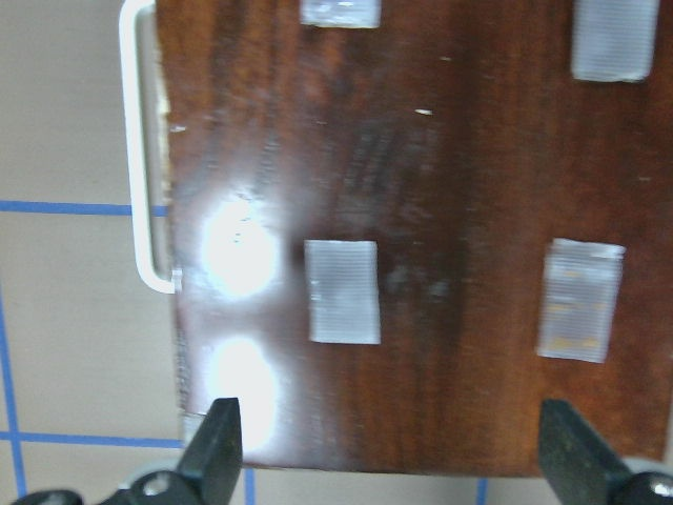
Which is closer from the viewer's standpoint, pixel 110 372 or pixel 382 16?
pixel 382 16

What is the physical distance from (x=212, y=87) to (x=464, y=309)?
0.157 m

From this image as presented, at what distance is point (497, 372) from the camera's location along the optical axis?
24.6 cm

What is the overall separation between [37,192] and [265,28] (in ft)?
1.113

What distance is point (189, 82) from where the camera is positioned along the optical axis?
22.3 centimetres

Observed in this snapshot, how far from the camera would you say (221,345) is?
0.248m

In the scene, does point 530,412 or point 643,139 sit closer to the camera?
point 643,139

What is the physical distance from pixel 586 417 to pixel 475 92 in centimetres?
17.1

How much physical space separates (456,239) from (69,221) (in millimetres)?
377

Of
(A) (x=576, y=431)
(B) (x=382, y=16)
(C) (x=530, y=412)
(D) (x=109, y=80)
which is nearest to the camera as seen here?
(A) (x=576, y=431)

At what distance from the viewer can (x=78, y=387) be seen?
491 mm

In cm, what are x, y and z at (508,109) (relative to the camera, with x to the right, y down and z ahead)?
(7.3, -6.4, 22.1)

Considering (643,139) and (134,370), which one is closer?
(643,139)

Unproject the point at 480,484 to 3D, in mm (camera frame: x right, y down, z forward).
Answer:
(135, 233, 491)

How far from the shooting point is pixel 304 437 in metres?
0.257

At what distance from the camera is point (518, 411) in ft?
0.823

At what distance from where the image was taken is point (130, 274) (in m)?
0.463

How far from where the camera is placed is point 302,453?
0.849ft

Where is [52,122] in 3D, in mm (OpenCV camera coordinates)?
(-259, -114, 433)

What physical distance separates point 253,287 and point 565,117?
16.5 centimetres

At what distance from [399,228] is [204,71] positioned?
11.4cm

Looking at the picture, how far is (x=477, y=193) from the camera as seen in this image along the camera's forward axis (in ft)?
0.750

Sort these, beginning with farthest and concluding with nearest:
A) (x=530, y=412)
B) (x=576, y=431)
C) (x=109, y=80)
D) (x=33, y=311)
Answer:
(x=33, y=311) → (x=109, y=80) → (x=530, y=412) → (x=576, y=431)
